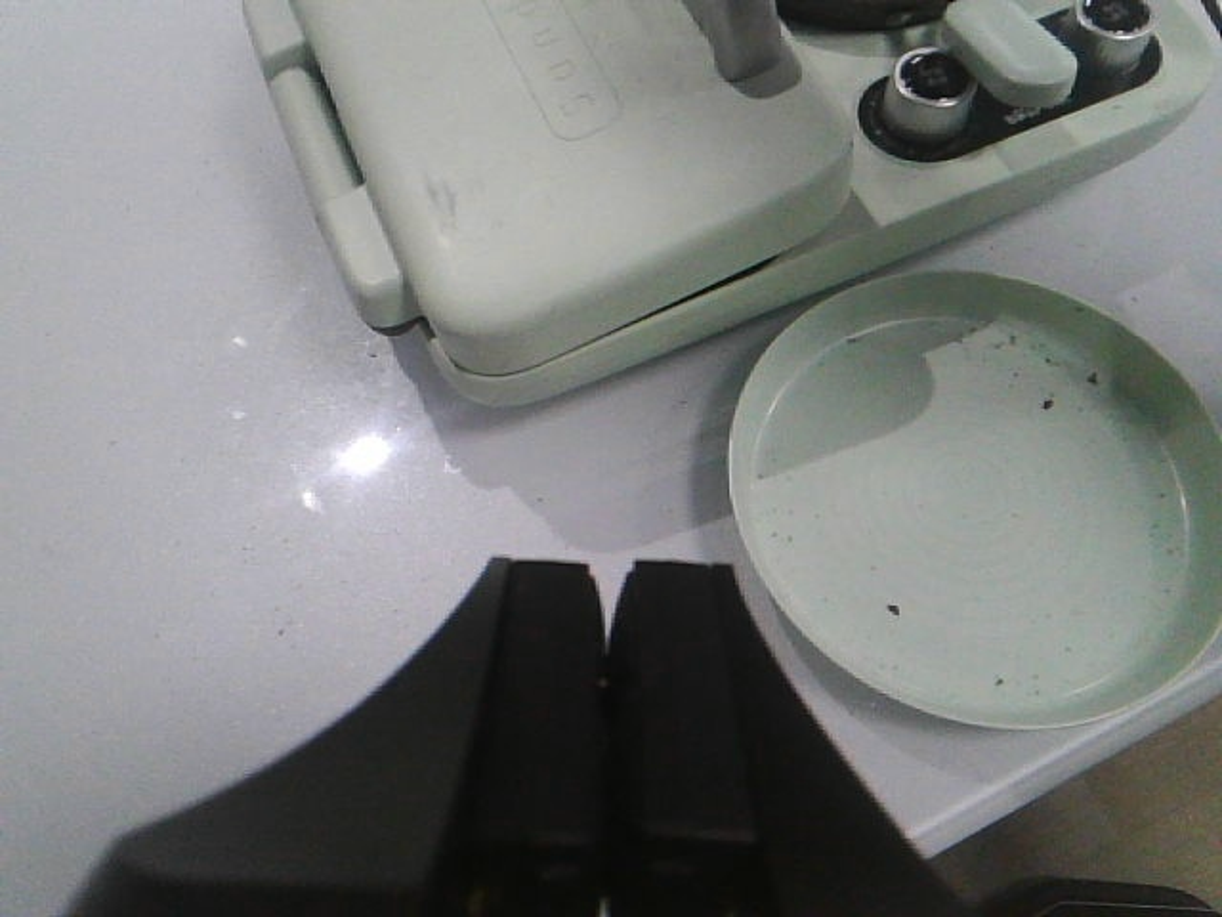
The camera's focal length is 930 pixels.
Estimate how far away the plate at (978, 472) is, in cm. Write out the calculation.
True size ≈ 18.2 cm
Edge pixels: (975, 274), (975, 723)
Size in pixels = 723 - 274 = 449 px
Depth = focal length * true size / size in pixels = 930 * 18.2 / 449 = 37.7 cm
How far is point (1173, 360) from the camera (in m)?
0.39
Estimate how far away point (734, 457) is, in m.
0.36
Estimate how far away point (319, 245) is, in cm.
44.8
